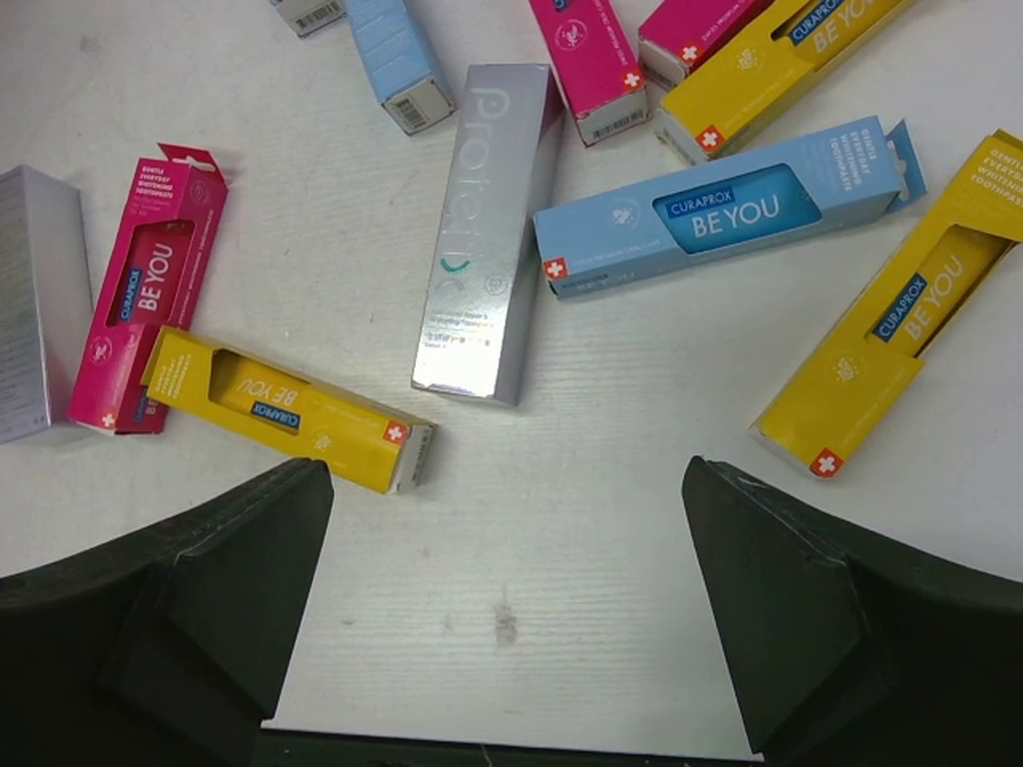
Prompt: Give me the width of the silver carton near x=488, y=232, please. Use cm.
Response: 4.6 centimeters.

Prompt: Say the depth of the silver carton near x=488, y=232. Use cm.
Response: 30.2 centimeters.

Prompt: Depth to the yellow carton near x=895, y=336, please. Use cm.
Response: 26.0 centimeters.

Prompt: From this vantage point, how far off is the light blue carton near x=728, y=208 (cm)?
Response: 28.9 centimeters.

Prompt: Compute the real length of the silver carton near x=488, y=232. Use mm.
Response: 166 millimeters.

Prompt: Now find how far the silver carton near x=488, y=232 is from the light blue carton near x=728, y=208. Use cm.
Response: 11.2 centimeters.

